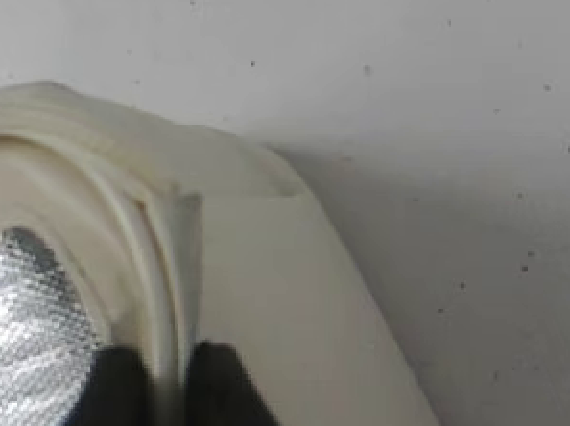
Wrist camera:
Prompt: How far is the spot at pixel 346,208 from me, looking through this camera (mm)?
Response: Around 245 mm.

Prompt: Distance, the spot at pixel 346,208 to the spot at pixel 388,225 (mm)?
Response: Approximately 12 mm.

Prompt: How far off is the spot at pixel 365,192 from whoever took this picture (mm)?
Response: It's about 243 mm away.

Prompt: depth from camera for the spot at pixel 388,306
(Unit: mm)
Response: I'd estimate 242 mm.

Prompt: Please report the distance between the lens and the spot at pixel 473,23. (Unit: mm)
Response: Around 237 mm.

